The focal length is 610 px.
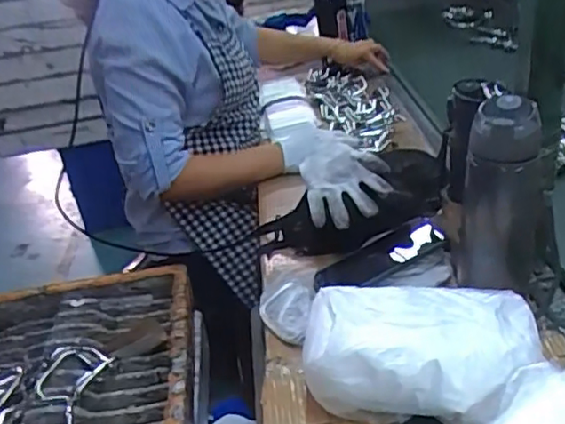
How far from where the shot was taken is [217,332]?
1297 mm

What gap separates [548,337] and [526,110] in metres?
0.242

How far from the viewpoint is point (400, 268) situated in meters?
0.719

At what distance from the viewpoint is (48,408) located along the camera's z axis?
0.759 metres

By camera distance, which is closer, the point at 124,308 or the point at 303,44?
the point at 124,308

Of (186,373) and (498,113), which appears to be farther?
(186,373)

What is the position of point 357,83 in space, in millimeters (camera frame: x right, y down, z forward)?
(169, -286, 1367)

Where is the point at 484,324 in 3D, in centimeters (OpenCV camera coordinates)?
(18.6, 10.4, 54.7)

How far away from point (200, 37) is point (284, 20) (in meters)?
0.906

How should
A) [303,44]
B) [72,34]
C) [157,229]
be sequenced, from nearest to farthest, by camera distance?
[157,229], [303,44], [72,34]

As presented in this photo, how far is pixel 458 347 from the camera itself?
53.6cm

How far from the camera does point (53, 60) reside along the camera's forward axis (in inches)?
82.65

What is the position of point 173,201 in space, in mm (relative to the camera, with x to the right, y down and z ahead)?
(-192, -18, 1096)

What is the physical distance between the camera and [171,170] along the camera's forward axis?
1.010 metres

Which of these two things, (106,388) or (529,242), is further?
(106,388)

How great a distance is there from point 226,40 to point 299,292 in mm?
555

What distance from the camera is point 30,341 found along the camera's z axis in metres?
0.935

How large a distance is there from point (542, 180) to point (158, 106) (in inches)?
23.24

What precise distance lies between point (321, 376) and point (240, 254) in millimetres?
537

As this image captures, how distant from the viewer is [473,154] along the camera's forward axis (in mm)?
583

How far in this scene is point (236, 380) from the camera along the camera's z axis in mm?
1401

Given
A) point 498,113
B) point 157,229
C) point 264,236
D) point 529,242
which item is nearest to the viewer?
point 498,113

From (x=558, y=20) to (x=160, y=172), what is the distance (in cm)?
64.3
